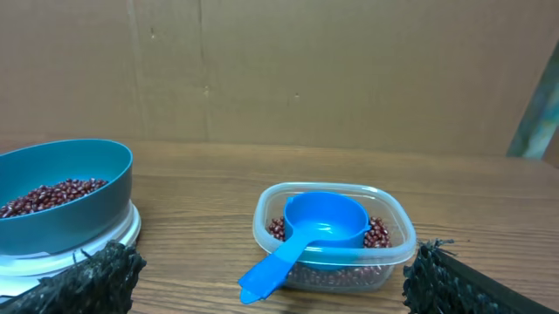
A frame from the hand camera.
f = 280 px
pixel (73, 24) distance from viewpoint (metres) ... 0.557
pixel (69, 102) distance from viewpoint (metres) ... 0.624
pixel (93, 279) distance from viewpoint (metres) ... 0.072
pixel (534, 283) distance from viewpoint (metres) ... 0.312
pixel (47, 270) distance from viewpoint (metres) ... 0.271
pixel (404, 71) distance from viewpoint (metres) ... 0.559
